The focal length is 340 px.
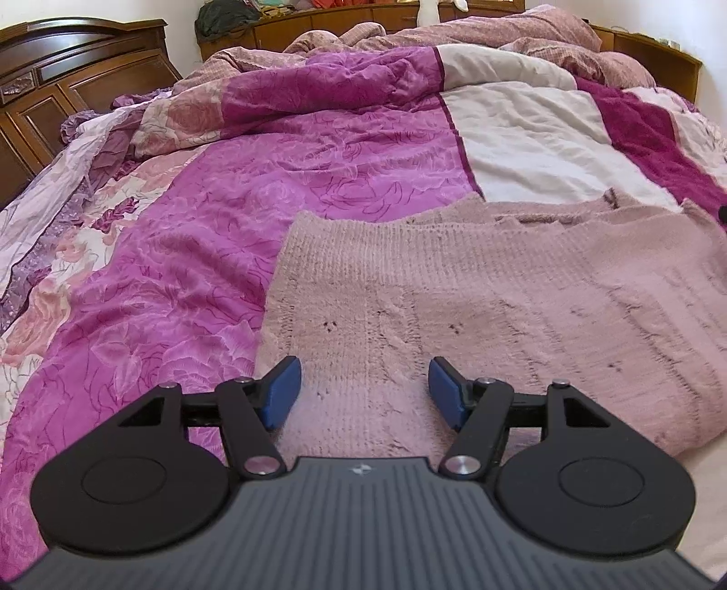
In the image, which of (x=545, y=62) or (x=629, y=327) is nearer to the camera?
(x=629, y=327)

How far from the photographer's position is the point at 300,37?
34.94 inches

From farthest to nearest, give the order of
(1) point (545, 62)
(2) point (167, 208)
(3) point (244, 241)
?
(1) point (545, 62)
(2) point (167, 208)
(3) point (244, 241)

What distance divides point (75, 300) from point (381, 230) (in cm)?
30.9

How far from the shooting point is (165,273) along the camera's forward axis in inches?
10.74

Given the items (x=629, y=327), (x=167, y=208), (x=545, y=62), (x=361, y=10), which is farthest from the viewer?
(x=361, y=10)

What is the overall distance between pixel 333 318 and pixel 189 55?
2.353 meters

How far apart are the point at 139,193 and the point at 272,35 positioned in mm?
1948

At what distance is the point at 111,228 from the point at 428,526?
481 millimetres

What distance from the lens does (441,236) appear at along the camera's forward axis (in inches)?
9.98

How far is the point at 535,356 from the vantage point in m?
0.160

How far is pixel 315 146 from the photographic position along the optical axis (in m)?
0.445

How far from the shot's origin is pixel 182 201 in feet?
1.270

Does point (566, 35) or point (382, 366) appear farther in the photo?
point (566, 35)

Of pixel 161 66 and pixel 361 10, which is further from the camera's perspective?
pixel 361 10

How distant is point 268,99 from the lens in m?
0.493

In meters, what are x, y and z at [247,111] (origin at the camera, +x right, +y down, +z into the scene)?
(-0.198, -0.299, 0.504)

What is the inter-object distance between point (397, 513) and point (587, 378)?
144mm

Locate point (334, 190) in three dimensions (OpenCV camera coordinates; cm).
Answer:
(-3.0, -9.9, 34.4)

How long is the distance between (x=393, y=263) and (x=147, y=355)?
18.9 cm

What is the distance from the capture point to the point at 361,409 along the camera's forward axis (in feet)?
0.477

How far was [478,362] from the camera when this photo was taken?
0.537 feet

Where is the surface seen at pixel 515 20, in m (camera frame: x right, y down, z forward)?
(0.462, -0.808, 0.717)
